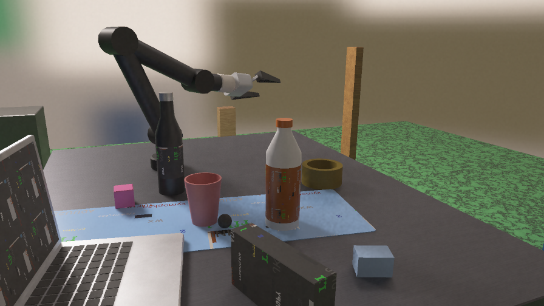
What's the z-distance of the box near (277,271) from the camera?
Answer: From the lens, the box near (277,271) is about 0.472 m away.
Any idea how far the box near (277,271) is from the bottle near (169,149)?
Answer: The Euclidean distance from the box near (277,271) to the bottle near (169,149) measures 0.479 m.
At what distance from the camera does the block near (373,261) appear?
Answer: The photo places the block near (373,261) at a depth of 0.582 m.
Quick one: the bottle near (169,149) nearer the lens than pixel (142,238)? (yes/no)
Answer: no
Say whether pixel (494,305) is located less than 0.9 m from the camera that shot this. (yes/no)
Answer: yes
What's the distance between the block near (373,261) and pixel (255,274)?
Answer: Taking depth into account, the block near (373,261) and pixel (255,274) are 0.186 m apart.
